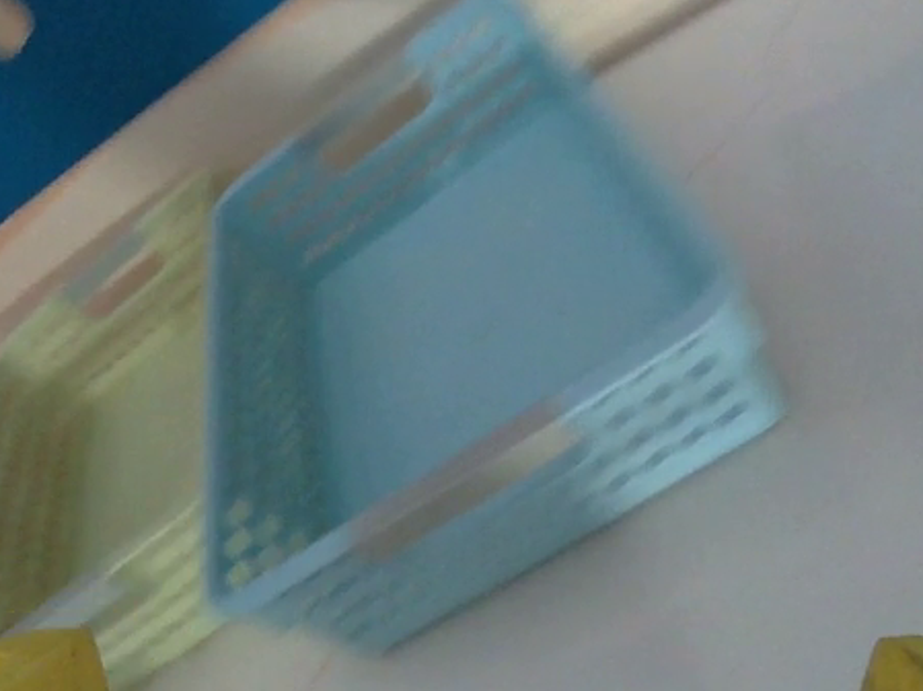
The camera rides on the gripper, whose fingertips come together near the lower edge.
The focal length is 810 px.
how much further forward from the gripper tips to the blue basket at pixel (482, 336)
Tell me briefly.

Close to 11.7 inches.

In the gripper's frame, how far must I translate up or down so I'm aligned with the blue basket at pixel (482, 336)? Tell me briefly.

It's 3.4 inches down.

